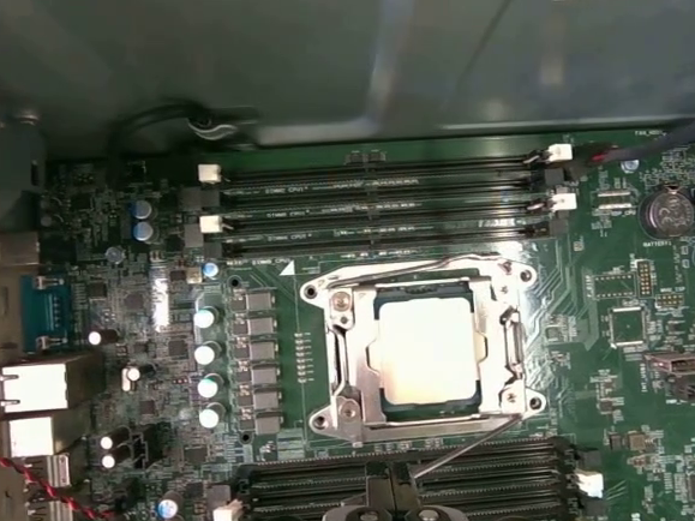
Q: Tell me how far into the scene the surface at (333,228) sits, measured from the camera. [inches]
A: around 8.0 inches
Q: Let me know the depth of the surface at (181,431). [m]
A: around 0.200 metres
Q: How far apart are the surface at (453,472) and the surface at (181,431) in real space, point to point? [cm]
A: around 11.7 centimetres
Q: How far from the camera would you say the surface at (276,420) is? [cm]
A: around 19.4 centimetres
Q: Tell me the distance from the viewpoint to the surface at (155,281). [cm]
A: around 20.2 centimetres
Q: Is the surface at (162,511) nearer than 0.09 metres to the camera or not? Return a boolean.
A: false
